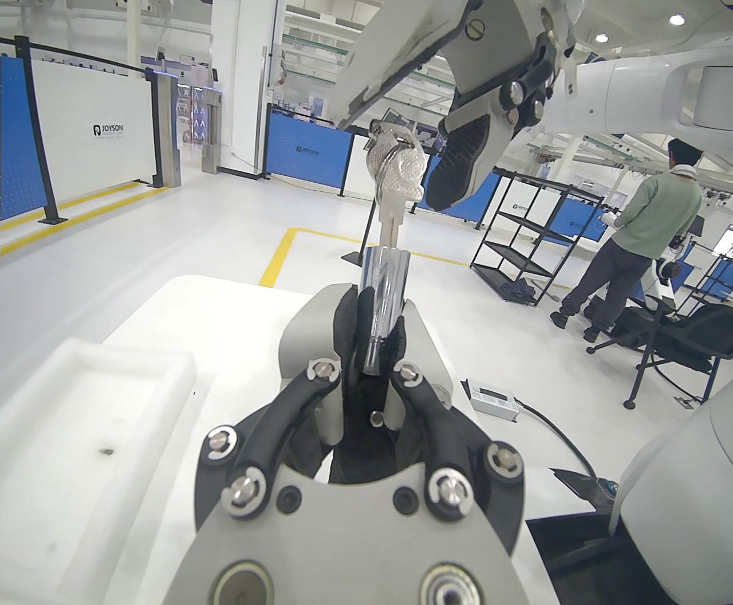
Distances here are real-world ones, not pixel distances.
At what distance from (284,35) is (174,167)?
319.3cm

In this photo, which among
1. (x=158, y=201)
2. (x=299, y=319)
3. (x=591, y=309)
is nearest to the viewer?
(x=299, y=319)

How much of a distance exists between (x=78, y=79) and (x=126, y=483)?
10.249 ft

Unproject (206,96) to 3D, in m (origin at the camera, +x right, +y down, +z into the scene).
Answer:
(-2.138, -3.118, 3.861)

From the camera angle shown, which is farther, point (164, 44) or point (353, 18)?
point (353, 18)

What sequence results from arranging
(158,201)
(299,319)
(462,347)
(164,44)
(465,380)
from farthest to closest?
(164,44)
(158,201)
(462,347)
(465,380)
(299,319)

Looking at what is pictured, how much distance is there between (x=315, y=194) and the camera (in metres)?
4.663

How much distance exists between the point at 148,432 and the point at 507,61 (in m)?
0.402

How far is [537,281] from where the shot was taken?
10.709 feet

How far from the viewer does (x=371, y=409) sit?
0.358 ft

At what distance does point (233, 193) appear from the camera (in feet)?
12.043

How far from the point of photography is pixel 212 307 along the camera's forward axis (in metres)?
0.532

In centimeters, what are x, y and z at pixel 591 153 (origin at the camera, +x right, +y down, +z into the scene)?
(467.6, -299.3, 497.2)

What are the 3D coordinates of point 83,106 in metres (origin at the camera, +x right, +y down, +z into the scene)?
(-2.148, -1.613, 1.971)

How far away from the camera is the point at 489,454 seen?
0.069 meters

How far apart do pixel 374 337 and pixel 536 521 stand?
0.792m

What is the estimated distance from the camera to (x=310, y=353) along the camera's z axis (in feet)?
0.315

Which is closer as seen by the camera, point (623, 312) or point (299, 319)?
point (299, 319)

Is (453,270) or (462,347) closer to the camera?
(462,347)

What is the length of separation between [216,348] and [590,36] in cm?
555.5

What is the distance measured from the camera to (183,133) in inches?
160.00

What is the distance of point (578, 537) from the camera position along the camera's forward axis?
585 millimetres

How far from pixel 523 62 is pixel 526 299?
9.909 ft
